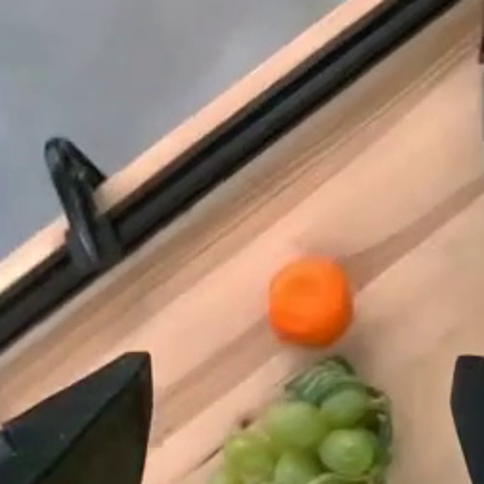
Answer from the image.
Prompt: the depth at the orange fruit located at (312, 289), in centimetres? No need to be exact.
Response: 29 centimetres

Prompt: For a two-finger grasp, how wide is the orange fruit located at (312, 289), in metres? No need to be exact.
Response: 0.04 metres

